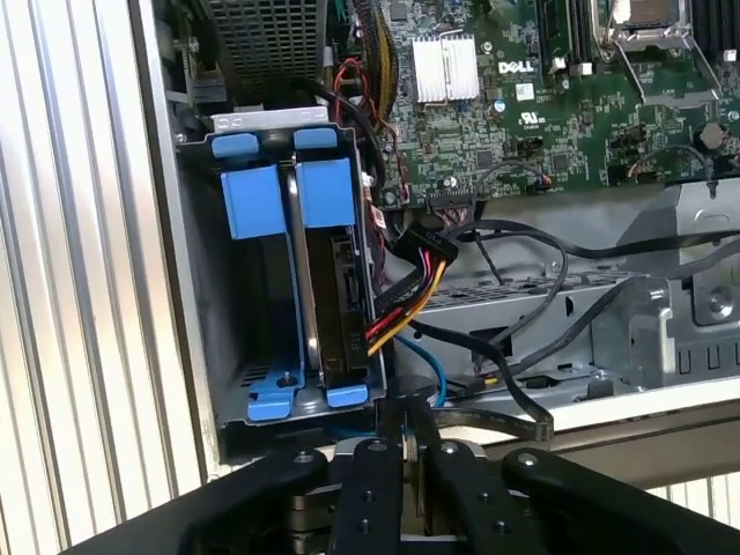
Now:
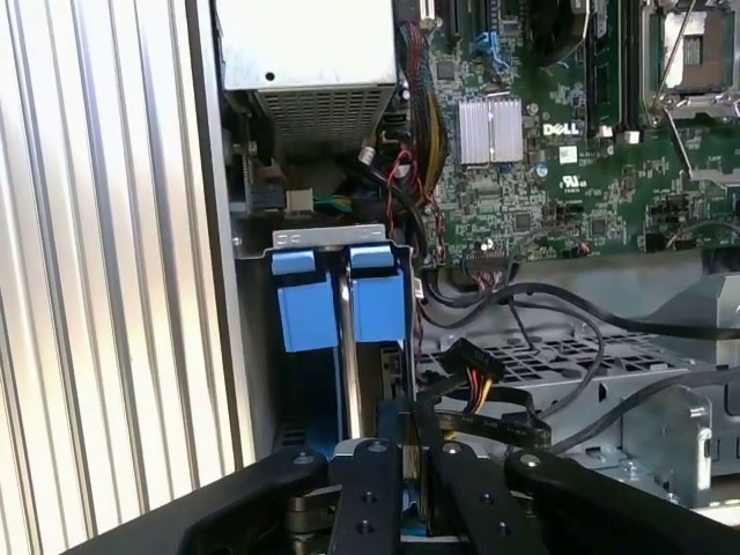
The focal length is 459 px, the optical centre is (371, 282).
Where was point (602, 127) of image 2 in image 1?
[555, 60]
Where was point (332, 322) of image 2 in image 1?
[279, 209]
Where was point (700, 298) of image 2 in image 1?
[659, 212]
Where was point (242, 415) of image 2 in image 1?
[187, 302]
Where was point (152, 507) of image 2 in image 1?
[121, 474]
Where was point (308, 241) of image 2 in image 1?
[249, 124]
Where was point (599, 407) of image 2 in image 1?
[567, 320]
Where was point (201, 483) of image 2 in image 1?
[172, 447]
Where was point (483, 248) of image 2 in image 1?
[447, 185]
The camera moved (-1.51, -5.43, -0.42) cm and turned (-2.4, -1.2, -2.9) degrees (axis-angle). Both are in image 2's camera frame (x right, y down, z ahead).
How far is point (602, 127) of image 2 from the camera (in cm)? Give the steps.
Match in image 1: (555, 60)
Lens distortion: small
With the camera's turn undone = (555, 60) rotated by (2.4, 1.2, 2.9) degrees = (582, 44)
Shift in y = 44 - 127 = -83 px
Pixels from centre = 44 - 282 = -238 px
Depth = (focal length · move down - pixels from centre · move ahead) / shift = (459 · (-5.43) - (-238) · (-0.42)) / (-83) = (-2492.37 - 99.96) / (-83) = -2592.33 / (-83) = 31.2 cm
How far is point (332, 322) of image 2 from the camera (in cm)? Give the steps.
Match in image 1: (279, 209)
Lens distortion: small
With the camera's turn undone = (279, 209) rotated by (2.4, 1.2, 2.9) degrees = (293, 185)
Shift in y = 185 - 322 = -137 px
Pixels from centre = 185 - 282 = -97 px
Depth = (focal length · move down - pixels from centre · move ahead) / shift = (459 · (-5.43) - (-97) · (-0.42)) / (-137) = (-2492.37 - 40.74) / (-137) = -2533.11 / (-137) = 18.5 cm
